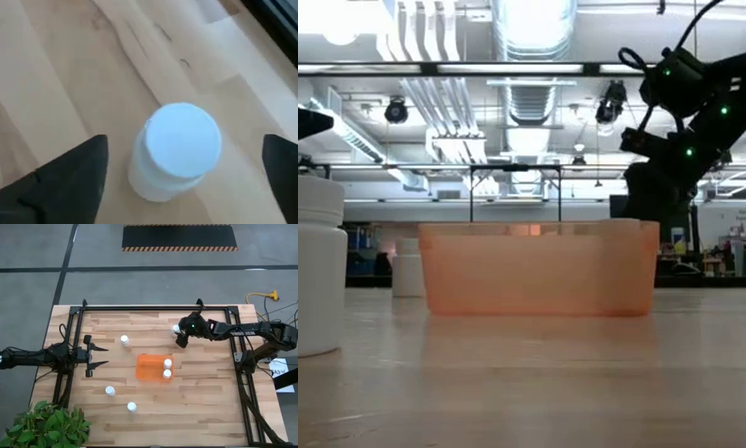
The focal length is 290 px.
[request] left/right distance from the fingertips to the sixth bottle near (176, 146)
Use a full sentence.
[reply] The off-center distance of the sixth bottle near (176, 146) from the gripper centerline is 0.006 m left.
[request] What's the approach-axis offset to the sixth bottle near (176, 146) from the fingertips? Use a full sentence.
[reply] Depth-wise, along the approach, the sixth bottle near (176, 146) lies in front of the fingers by 0.016 m.
